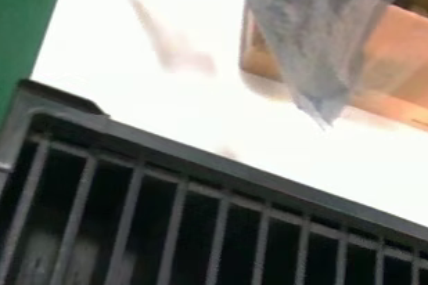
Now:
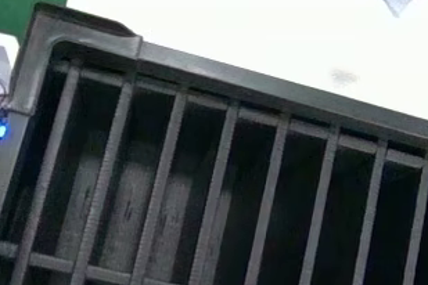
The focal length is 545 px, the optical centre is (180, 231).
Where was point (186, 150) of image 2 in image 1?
[132, 225]
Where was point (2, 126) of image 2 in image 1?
out of view
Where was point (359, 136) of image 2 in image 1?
[287, 210]
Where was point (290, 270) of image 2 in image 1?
out of view
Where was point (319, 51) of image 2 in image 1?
[243, 152]
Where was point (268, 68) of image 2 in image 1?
hidden
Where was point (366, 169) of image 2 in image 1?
[294, 239]
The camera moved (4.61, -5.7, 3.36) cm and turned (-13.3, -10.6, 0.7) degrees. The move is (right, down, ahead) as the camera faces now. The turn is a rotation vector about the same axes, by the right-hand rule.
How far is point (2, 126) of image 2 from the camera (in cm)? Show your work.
In image 1: out of view, so can't triangulate
Depth ≈ 110.2 cm
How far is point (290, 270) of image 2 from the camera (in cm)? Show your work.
In image 1: out of view, so can't triangulate
Depth ≈ 42.1 cm
